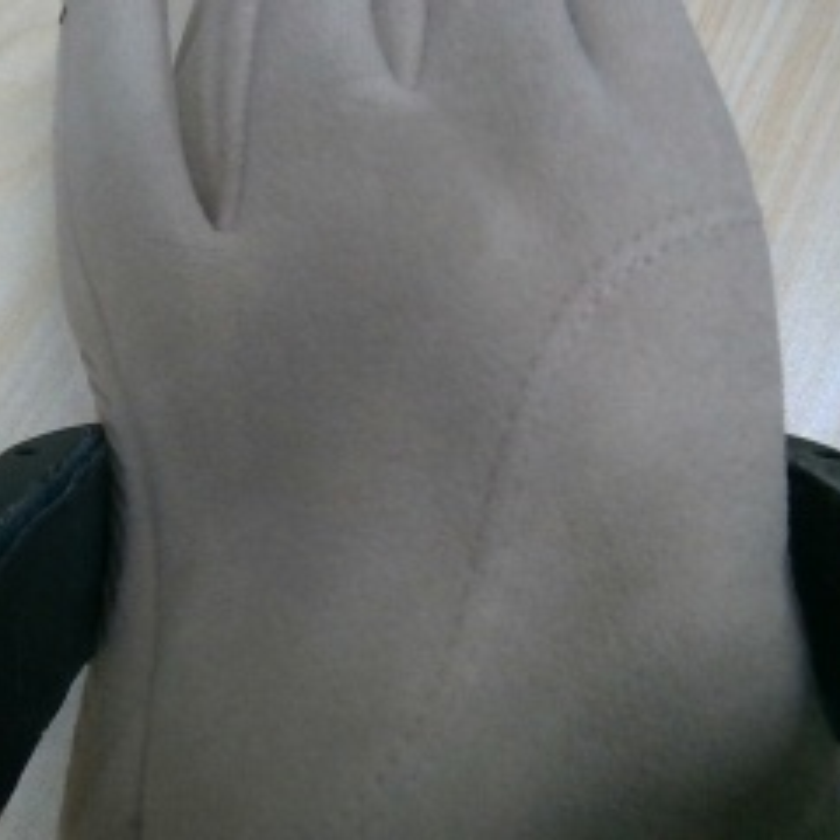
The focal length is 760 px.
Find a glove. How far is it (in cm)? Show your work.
Position in the image: (428, 351)
Edge pixels: (106, 420), (782, 420)
Span in pixels = 782 - 106 = 676 px
Actual span ≈ 7.7 cm
Distance from the camera = focal length * actual span / span in pixels = 760 * 7.7 / 676 = 8.7 cm
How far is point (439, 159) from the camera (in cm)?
8.8
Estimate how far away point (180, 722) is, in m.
0.08
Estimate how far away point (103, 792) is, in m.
0.08
